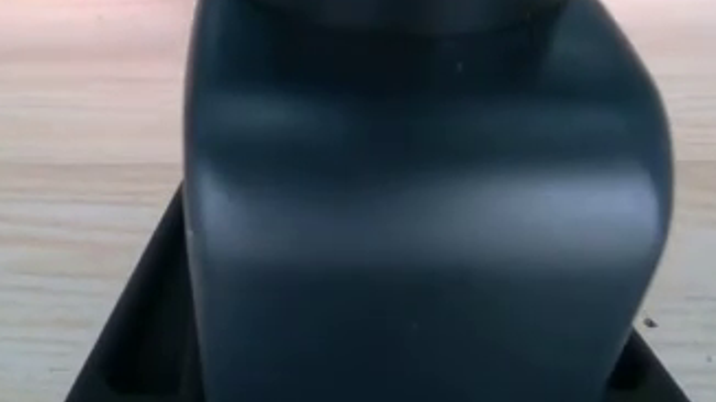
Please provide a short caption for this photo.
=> Smooth dark casing above a pale wood-grain surface
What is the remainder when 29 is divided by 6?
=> Five
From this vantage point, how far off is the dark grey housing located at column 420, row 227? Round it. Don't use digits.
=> Five centimetres.
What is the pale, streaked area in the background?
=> A surface with a light wood-grain pattern
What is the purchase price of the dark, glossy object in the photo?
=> The price of the object cannot be determined from the photo.
